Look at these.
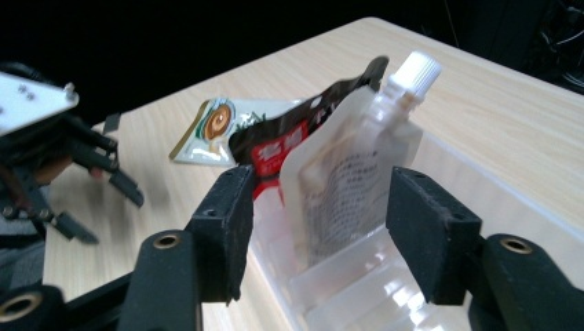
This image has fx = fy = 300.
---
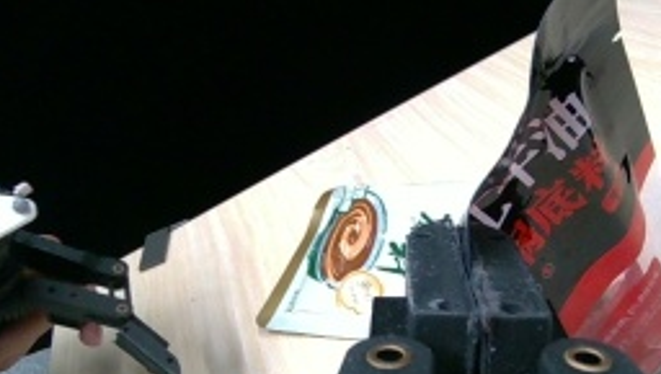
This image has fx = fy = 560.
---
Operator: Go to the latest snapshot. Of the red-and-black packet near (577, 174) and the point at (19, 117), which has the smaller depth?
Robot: the red-and-black packet near (577, 174)
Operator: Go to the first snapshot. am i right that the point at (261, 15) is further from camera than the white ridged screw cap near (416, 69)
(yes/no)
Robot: yes
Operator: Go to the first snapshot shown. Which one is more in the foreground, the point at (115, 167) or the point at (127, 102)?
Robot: the point at (115, 167)
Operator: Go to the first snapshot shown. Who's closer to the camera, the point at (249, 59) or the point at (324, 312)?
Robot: the point at (324, 312)
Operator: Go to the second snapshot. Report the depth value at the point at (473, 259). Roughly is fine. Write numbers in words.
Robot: eighty-eight millimetres
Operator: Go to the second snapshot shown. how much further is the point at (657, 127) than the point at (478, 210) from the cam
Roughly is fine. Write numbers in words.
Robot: two hundred thirty-seven millimetres
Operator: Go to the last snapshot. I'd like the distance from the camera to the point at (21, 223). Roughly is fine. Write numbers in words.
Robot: two hundred forty-three millimetres
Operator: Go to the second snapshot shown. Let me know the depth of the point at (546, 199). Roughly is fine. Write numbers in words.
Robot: one hundred seven millimetres
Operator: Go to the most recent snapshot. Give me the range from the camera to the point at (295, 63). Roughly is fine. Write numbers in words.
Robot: one thousand sixty-six millimetres
